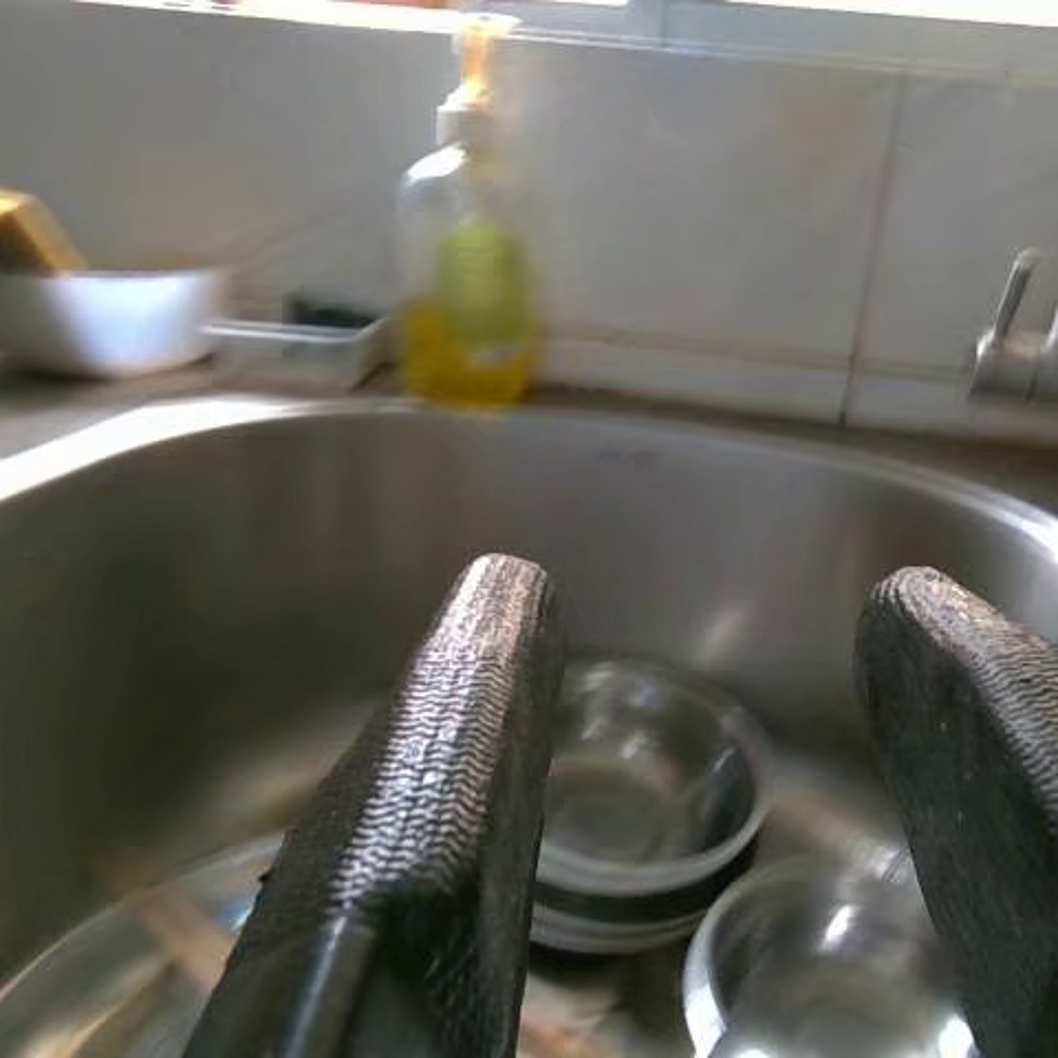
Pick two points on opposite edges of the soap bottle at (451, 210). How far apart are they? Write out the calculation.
Actual size ≈ 6.4 cm
Endpoints: (400, 210), (516, 210)
Size in pixels = 516 - 400 = 116 px
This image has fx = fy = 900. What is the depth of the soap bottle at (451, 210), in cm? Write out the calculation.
Distance from the camera = focal length * actual size / size in pixels = 900 * 6.4 / 116 = 49.7 cm
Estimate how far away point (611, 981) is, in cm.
39.1
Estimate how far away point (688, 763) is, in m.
0.499
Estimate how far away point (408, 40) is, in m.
0.492
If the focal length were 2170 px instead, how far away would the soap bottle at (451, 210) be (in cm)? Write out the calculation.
Distance from the camera = focal length * actual size / size in pixels = 2170 * 6.4 / 116 = 119.7 cm
